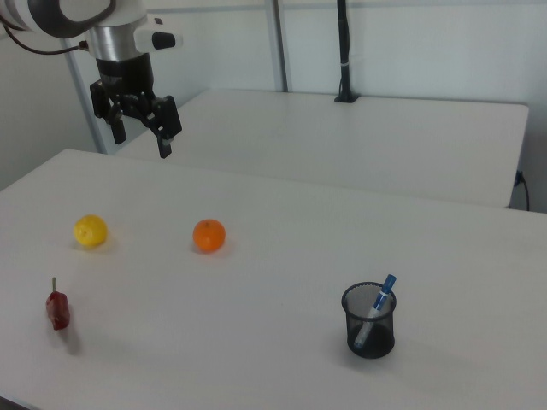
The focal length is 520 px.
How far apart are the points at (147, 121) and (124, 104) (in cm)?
4.8
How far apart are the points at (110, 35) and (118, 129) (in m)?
0.20
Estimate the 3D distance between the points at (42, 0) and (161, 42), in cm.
17.8
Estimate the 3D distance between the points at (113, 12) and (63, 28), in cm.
8.4
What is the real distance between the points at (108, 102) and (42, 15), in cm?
25.5
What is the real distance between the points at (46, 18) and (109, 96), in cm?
21.3
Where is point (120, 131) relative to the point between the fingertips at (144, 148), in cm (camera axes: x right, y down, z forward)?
-3.9, -2.9, 0.4
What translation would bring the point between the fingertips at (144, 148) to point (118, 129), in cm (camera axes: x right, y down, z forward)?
-4.1, -3.0, -0.3
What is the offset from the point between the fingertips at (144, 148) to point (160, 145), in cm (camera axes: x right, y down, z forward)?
3.5, 0.0, -4.0
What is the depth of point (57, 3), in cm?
58.4
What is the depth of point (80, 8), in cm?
60.6
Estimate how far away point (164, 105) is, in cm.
75.9
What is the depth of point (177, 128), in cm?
79.5
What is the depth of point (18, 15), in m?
0.60
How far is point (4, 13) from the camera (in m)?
0.61
